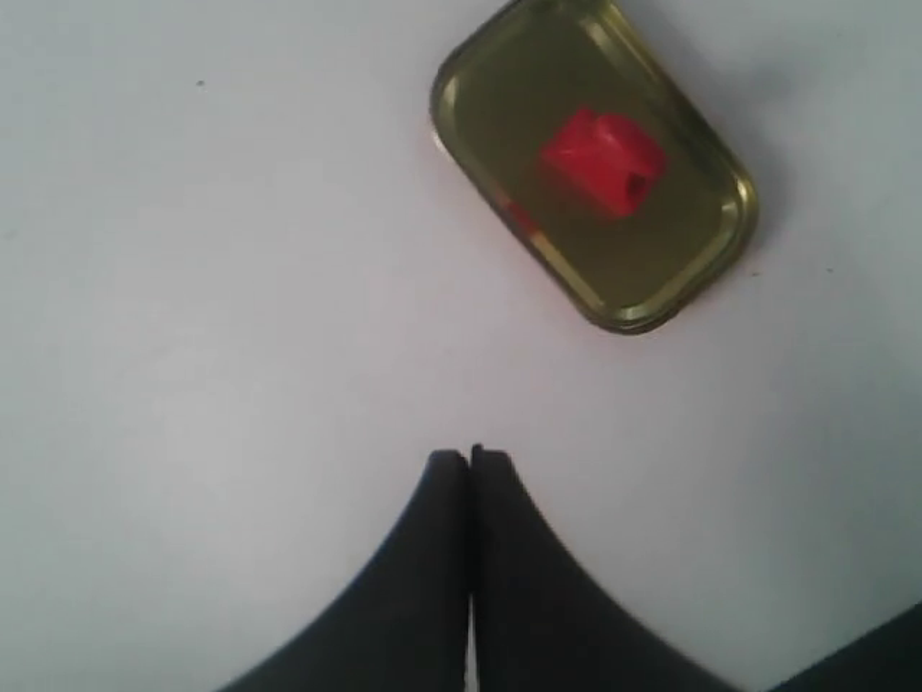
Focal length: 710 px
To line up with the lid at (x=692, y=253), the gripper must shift right.
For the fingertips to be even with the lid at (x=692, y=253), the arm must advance 18.0 centimeters.
